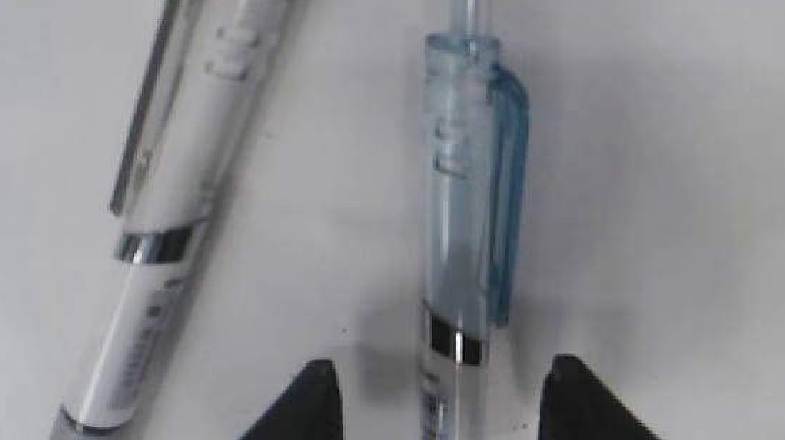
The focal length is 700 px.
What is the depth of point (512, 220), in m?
0.11
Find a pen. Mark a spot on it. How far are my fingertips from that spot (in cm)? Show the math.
Where the fingertips would meet: pixel (436, 378), depth: about 12.1 cm
Pen: pixel (476, 105), depth: about 10.0 cm
Forward = object depth - fingertip depth = 10.0 - 12.1 = -2.1 cm
Right of the fingertips: about 0.6 cm
Down from the fingertips: about -4.3 cm
Distance = sqrt(forward^2 + right^2 + down^2) = sqrt((-2.1)^2 + 0.6^2 + (-4.3)^2) = 4.8 cm
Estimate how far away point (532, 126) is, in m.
0.11
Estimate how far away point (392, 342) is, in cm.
12.3
